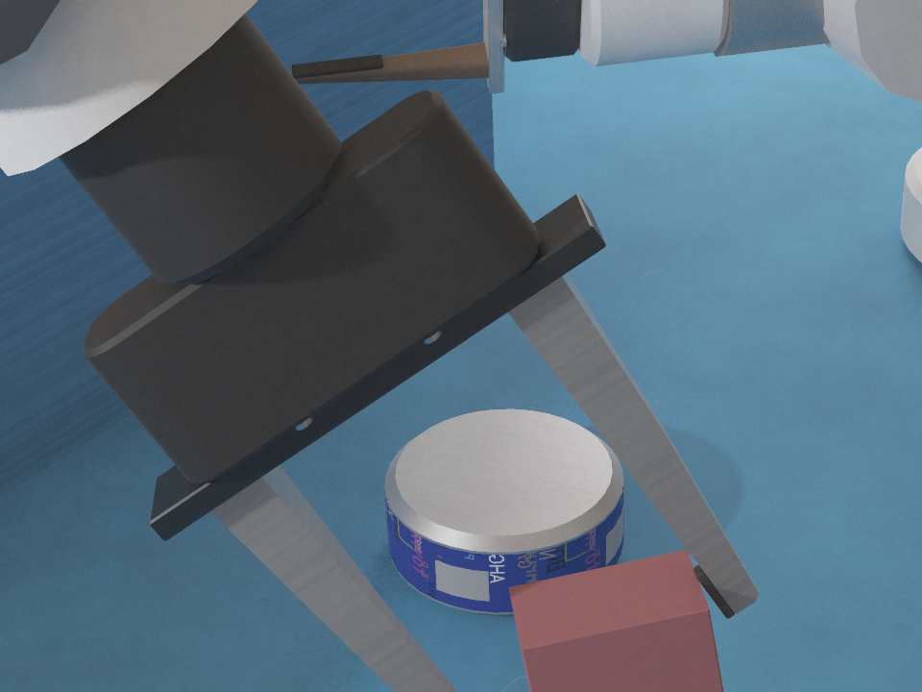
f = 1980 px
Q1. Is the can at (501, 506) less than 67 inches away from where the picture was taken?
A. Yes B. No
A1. A

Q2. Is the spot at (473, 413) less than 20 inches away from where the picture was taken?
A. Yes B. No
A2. B

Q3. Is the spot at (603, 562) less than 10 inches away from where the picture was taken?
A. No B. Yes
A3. A

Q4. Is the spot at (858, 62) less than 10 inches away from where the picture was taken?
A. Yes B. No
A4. B

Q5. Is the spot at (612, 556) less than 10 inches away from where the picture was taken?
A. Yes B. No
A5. B

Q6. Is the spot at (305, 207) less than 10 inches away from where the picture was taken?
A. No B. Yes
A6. A

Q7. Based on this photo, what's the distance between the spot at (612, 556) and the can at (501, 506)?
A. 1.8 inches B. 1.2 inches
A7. A

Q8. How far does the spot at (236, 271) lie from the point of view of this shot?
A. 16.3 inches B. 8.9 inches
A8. A

